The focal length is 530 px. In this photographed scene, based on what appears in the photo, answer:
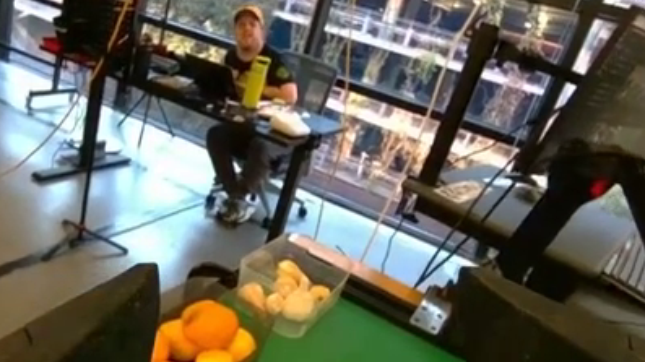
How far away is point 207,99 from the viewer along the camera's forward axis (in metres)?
2.37

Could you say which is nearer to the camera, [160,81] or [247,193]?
[160,81]

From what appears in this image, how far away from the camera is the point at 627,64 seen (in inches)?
43.88

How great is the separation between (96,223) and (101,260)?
33.2cm

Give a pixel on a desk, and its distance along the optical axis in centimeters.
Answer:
(291,124), 231.7 centimeters

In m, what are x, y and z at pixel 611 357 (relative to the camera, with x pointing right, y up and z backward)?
(0.037, -0.023, -0.072)

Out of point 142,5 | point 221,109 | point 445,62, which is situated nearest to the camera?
point 221,109

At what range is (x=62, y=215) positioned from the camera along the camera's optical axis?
251.9 cm

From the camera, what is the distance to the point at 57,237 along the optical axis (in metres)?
2.33

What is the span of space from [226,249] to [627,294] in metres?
1.95

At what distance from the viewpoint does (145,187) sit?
309.1 cm

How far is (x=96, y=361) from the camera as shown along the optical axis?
2.67 inches

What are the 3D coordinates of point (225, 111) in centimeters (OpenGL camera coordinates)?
(-43.5, 30.7, -229.9)

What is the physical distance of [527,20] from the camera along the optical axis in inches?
125.37

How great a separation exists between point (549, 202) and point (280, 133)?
1541 mm

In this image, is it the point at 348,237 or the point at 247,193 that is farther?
the point at 348,237

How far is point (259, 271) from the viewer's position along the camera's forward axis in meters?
0.89

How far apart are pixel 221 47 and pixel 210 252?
163.7cm
